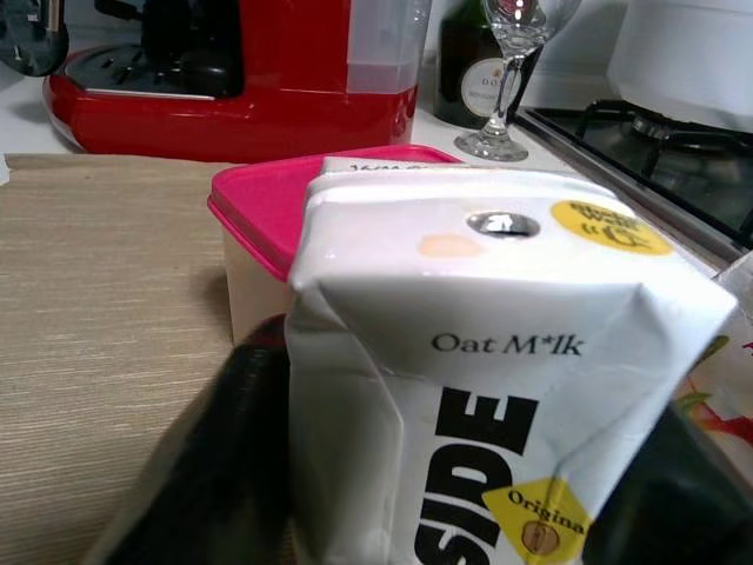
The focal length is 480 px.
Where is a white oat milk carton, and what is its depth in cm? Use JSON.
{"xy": [495, 332], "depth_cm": 5.4}
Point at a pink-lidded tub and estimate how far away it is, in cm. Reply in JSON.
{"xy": [257, 200], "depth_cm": 13.7}
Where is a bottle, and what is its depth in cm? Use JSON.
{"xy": [468, 58], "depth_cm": 43.0}
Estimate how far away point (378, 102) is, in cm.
32.7
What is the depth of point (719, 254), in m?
0.287
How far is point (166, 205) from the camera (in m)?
0.255
